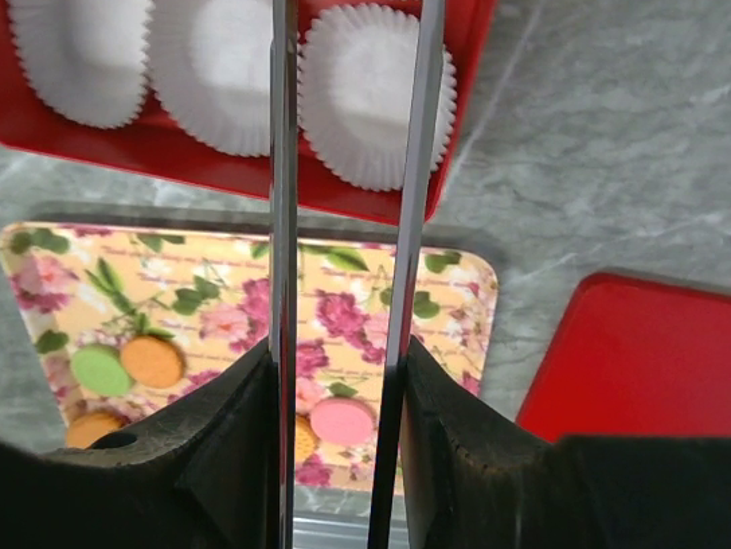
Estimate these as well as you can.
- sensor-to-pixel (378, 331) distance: 0.333 metres
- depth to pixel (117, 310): 0.343 metres
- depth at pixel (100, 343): 0.360 metres
